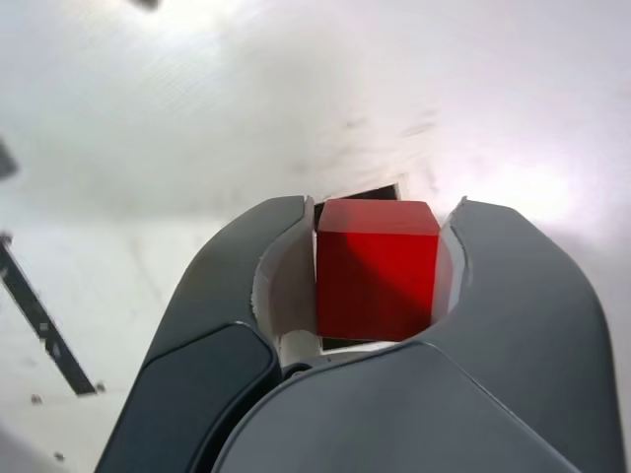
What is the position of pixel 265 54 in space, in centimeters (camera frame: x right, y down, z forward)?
(-2.5, -9.8, 20.5)

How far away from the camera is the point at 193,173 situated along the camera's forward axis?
0.23 m

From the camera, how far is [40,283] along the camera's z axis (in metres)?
0.28

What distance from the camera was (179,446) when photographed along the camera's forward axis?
0.06 m

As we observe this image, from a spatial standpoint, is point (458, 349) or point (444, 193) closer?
point (458, 349)

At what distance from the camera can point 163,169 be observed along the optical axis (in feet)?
0.77

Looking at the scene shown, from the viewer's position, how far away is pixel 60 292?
0.28m

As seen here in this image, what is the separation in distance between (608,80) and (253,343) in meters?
0.23

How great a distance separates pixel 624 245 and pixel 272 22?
236 millimetres

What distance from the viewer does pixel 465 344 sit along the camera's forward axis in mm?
62

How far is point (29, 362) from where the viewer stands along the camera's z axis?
1.003ft

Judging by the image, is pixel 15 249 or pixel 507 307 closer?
pixel 507 307

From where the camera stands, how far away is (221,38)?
0.20 meters

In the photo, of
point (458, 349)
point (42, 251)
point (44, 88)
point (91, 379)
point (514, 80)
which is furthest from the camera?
point (91, 379)

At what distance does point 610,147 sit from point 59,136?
0.32m

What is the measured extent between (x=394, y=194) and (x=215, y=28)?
0.13m

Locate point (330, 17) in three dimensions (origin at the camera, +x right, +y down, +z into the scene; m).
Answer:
(0.009, -0.112, 0.195)

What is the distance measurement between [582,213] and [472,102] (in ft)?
0.30

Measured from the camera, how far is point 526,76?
0.20 metres

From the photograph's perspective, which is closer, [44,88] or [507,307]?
[507,307]

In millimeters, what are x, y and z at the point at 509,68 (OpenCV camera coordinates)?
(101, -87, 196)

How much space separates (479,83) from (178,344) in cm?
19.8

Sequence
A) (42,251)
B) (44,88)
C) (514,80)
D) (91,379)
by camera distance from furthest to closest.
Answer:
(91,379)
(42,251)
(44,88)
(514,80)
